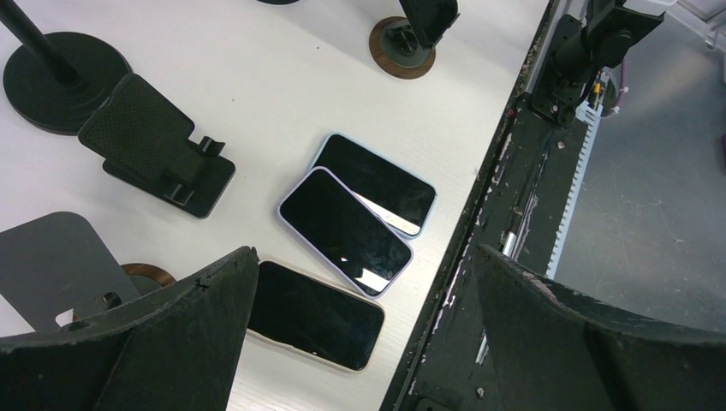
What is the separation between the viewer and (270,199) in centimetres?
41.1

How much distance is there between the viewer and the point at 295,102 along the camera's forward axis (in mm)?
445

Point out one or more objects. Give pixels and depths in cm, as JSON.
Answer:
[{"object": "grey plate stand", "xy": [51, 265], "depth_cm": 25.7}]

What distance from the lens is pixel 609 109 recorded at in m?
0.571

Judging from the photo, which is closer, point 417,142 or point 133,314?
point 133,314

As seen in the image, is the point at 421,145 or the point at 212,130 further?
the point at 421,145

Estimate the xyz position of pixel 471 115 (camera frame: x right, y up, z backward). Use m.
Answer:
(0.140, 0.126, -0.507)

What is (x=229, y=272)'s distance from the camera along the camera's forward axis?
11.8 centimetres

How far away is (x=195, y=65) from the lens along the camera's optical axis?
0.425 m

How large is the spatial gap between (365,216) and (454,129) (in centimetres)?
18.3

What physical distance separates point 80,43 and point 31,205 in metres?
0.176

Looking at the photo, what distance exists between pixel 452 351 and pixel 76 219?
37.6 centimetres

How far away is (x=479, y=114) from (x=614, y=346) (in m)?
0.485

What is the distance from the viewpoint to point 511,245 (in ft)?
1.549

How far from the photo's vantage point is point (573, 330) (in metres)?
0.076

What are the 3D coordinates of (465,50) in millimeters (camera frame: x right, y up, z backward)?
(139, 226, -531)

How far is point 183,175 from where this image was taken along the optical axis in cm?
33.6

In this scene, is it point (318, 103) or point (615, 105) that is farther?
point (615, 105)
